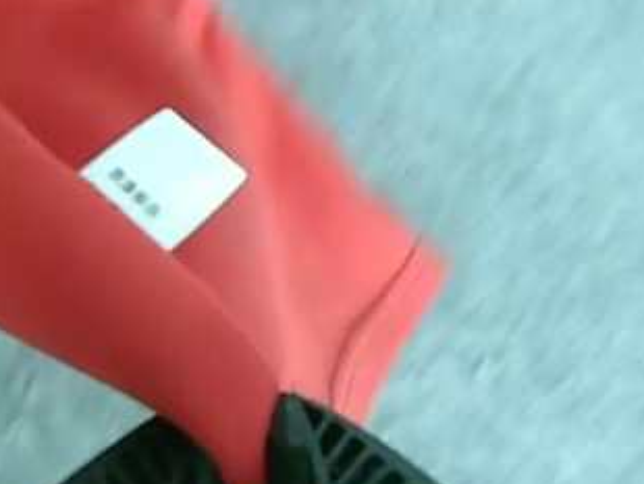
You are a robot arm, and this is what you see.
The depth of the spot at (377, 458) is 11cm.
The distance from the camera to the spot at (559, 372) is 39cm.
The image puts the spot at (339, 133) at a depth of 38cm.
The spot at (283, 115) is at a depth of 34cm.
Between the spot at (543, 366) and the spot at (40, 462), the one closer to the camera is the spot at (40, 462).
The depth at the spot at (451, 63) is 41cm.
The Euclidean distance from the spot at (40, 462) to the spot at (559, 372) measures 21cm.
